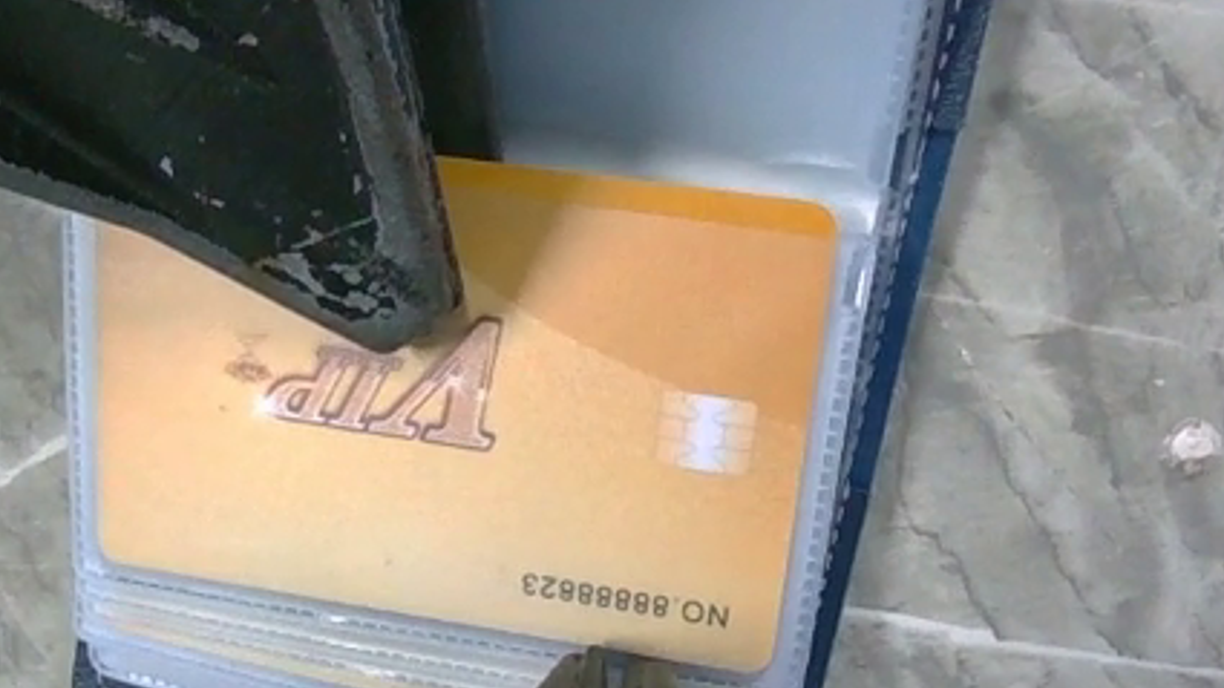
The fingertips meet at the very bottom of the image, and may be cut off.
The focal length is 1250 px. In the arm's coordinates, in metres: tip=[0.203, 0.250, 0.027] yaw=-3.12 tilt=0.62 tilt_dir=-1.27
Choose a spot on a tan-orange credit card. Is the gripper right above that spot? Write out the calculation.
Tan-orange credit card: at (528, 476)
Where the gripper would land: (641, 629)
Gap right in the picture ≈ -0.009 m
Gap up in the picture ≈ 0.025 m
Picture right, in the arm's axes = (cos(yaw), sin(yaw)) = (cos(-3.12), sin(-3.12)) = (-1.000, -0.022)
Picture up, in the arm's axes = (-sin(yaw), cos(yaw)) = (0.022, -1.000)
Move = gap right × picture right + gap up × picture up = -0.009 × (-1.000, -0.022) + 0.025 × (0.022, -1.000) = (0.010, -0.025) m
Goal = tip + move = (0.203, 0.250) + (0.010, -0.025) = (0.213, 0.225) m
Distance to move = √(0.010² + (-0.025)²) = 0.027 m
Lined up (within 0.02 m)? 0.027 ≥ 0.02, so no
